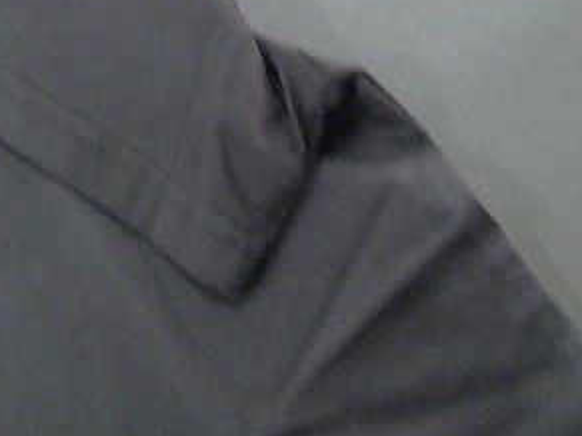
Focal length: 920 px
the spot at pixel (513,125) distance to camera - 286 mm
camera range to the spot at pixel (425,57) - 296 mm
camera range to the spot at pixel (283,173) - 301 mm
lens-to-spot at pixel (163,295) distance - 308 mm
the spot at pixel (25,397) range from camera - 317 mm
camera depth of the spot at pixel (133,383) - 308 mm
